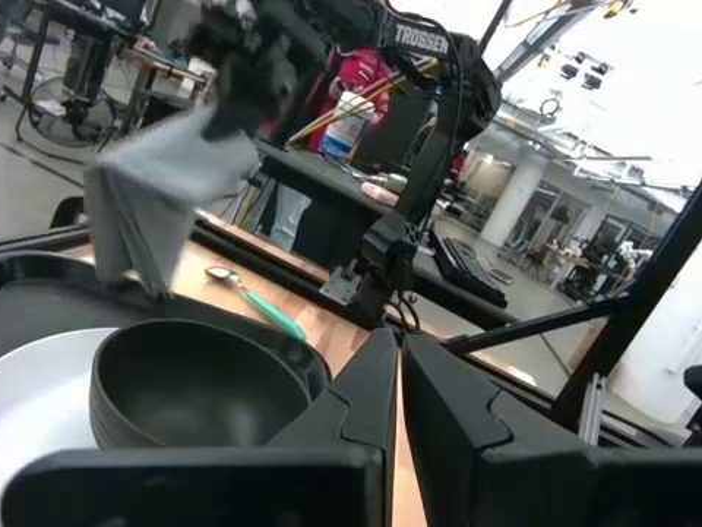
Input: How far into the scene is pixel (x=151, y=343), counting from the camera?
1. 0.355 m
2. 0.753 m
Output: 1
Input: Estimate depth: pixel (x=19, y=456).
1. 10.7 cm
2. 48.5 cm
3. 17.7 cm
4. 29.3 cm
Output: 4
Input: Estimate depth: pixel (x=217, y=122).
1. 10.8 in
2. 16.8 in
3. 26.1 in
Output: 2
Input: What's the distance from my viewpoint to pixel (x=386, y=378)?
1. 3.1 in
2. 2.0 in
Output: 1
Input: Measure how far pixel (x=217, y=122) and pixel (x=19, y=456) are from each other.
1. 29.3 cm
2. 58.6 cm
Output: 1
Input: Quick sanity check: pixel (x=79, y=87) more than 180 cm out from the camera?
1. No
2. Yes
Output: 2
